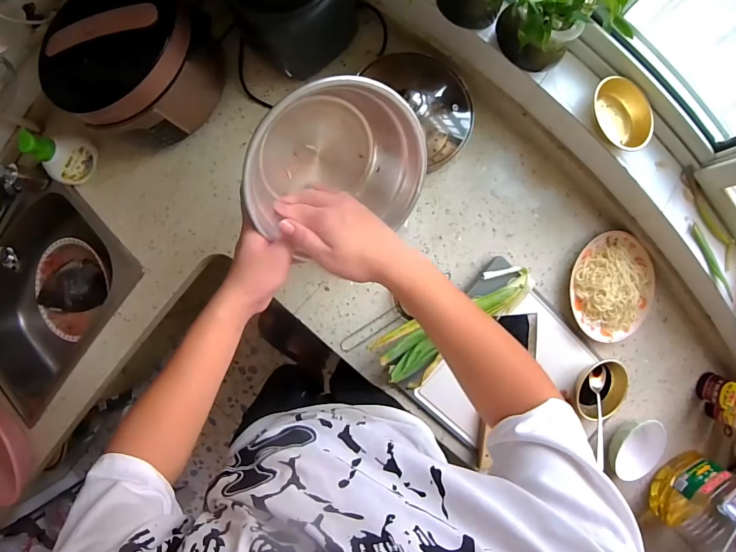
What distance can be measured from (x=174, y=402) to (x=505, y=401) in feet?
1.120

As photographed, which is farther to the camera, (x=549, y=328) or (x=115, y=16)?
(x=549, y=328)

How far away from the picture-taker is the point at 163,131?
645 millimetres

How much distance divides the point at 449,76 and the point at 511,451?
60.1 centimetres

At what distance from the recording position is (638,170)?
608mm

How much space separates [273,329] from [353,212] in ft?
3.889

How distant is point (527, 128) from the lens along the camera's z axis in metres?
0.699

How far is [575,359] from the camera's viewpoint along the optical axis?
2.448ft

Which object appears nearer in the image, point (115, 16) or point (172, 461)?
point (172, 461)

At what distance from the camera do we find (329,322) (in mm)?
755

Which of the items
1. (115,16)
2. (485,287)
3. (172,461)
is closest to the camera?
(172,461)

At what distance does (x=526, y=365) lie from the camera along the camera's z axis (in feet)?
1.377

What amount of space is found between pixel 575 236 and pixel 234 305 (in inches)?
24.89

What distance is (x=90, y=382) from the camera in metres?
0.764

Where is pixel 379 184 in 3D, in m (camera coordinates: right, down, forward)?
(0.016, -0.116, 0.546)

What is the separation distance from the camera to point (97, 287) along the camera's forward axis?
87.3cm

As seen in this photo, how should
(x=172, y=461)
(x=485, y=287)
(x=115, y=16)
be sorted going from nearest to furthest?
(x=172, y=461) → (x=115, y=16) → (x=485, y=287)

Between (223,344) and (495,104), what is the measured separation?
600mm

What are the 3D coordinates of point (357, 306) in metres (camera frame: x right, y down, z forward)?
(-0.018, 0.053, 0.753)

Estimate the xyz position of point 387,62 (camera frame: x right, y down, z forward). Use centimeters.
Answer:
(4.5, -37.4, 69.9)

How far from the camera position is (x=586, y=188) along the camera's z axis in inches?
27.87

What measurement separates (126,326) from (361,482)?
24.31 inches

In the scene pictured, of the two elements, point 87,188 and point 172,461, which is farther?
point 87,188
